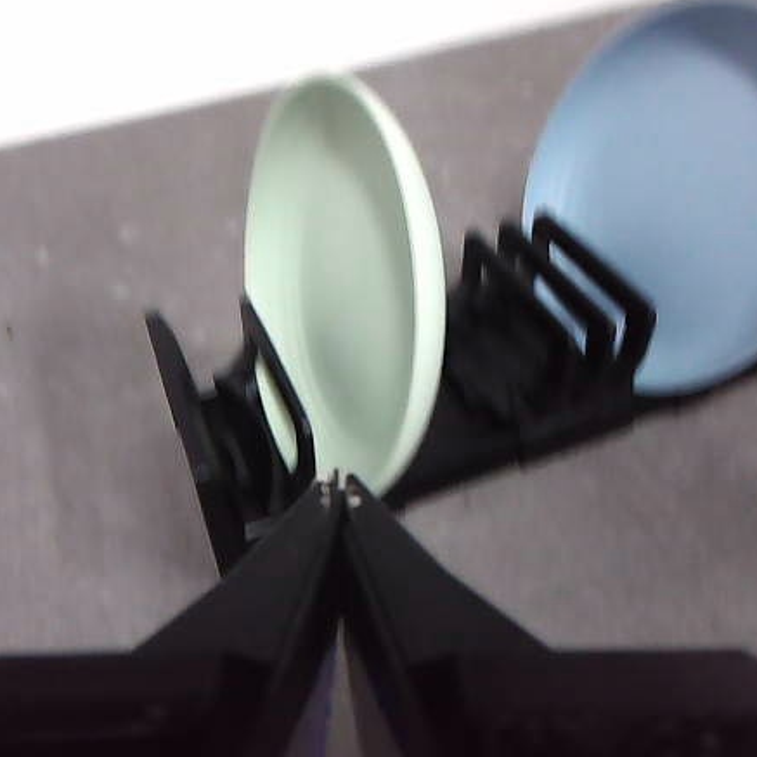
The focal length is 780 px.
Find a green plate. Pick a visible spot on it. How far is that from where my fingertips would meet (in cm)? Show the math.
Where the fingertips would meet: pixel (338, 501), depth ≈ 13.3 cm
Green plate: pixel (347, 284), depth ≈ 39.2 cm
Forward = object depth − fingertip depth = 39.2 − 13.3 = 25.9 cm
Right of the fingertips ≈ 0.4 cm
Down from the fingertips ≈ -5.6 cm
Straight-line distance = √(forward² + right² + down²) = √(25.9² + 0.4² + (-5.6)²) = 26.5 cm
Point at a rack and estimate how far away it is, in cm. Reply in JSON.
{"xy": [536, 369], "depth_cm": 43.2}
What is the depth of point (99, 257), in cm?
59.4
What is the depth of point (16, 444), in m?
0.459
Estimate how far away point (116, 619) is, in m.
0.374
